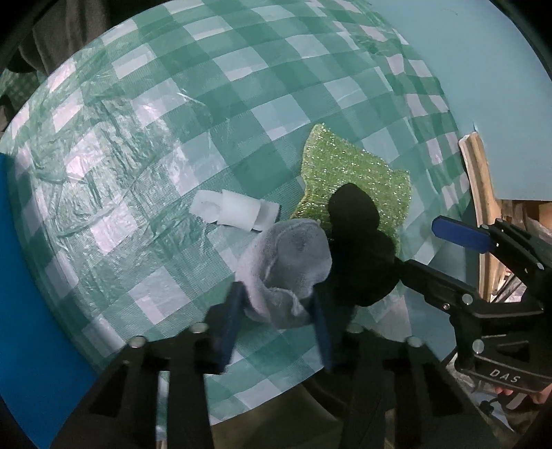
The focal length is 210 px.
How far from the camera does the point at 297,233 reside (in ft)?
0.41

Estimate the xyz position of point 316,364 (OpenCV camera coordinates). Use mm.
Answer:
(43, 136, 186)

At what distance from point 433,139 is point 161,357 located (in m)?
0.34

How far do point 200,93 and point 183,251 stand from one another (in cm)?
13.0

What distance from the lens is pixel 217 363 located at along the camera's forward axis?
6.9 centimetres

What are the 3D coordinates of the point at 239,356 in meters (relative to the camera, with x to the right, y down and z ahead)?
(-0.032, 0.110, 0.164)

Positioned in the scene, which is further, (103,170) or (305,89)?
(305,89)

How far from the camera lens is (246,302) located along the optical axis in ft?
0.38

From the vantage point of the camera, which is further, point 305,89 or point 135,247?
point 305,89

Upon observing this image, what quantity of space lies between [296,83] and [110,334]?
0.29m

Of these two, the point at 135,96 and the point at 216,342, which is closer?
the point at 216,342

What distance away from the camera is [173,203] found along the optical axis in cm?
14.5

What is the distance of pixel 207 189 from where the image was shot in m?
0.15

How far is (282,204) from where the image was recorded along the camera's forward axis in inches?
6.48

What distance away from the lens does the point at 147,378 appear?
0.06 meters

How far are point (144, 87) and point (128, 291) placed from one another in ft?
0.58

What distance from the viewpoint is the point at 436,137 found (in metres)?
0.20
